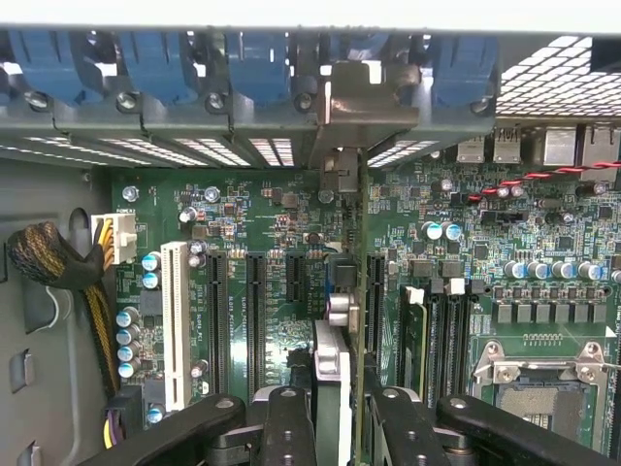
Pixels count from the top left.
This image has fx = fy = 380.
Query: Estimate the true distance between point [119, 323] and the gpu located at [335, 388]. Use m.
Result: 0.130 meters
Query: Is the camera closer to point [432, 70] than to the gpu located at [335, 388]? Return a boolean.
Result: True
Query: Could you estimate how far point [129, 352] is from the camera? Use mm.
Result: 196 millimeters
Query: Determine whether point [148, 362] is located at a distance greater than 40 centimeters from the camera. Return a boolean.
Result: False
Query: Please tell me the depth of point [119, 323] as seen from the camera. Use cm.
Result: 19.5 centimeters
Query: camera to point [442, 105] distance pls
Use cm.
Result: 8.6 centimeters
